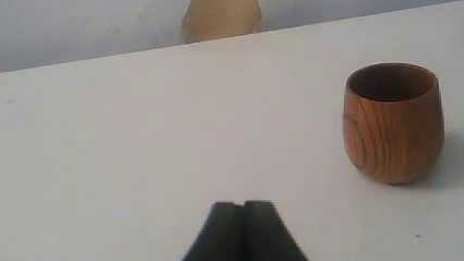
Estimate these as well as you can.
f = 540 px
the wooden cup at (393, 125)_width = 7.1cm
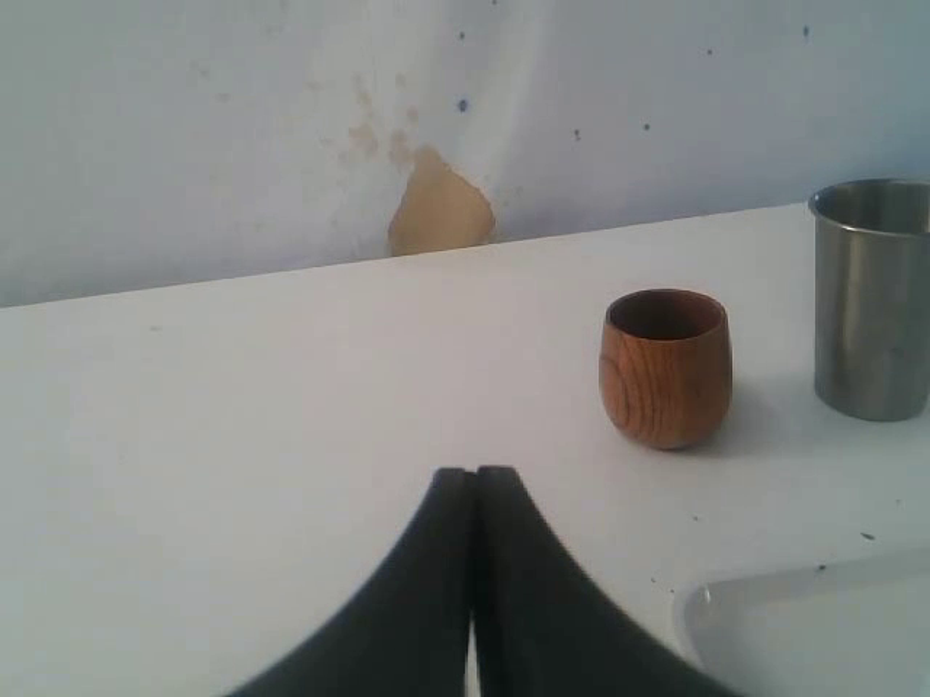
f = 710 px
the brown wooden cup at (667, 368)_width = 7.1cm
